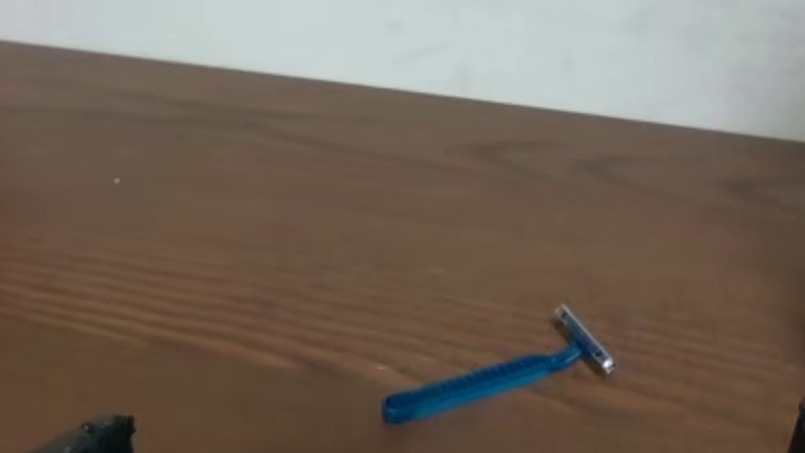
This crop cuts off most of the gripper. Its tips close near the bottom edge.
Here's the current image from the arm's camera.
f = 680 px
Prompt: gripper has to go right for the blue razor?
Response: no

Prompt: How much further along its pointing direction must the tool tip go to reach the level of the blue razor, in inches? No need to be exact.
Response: 6 inches or so.

